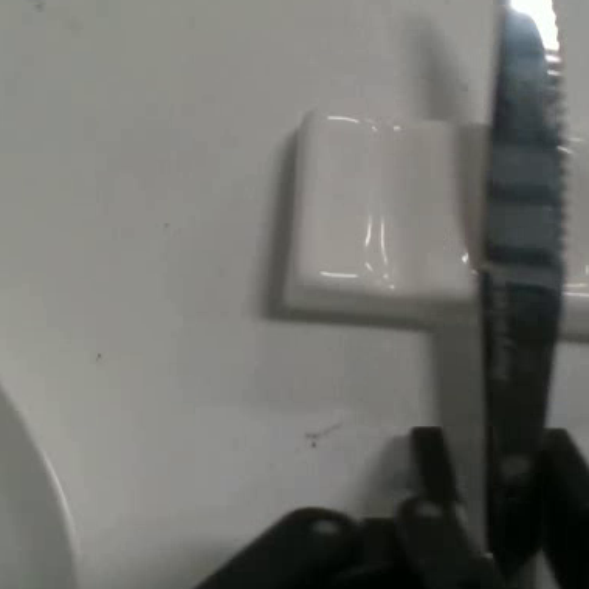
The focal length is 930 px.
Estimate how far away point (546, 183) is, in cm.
17.5
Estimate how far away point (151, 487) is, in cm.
19.4
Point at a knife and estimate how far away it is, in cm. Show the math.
Pixel: (521, 265)
Edge pixels: (479, 265), (563, 266)
Apparent span = √((563 − 479)² + (266 − 265)²) = 84 px
Actual span ≈ 1.6 cm
Depth = focal length × actual span ÷ apparent span = 930 × 1.6 ÷ 84 = 17.7 cm
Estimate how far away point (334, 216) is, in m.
0.190
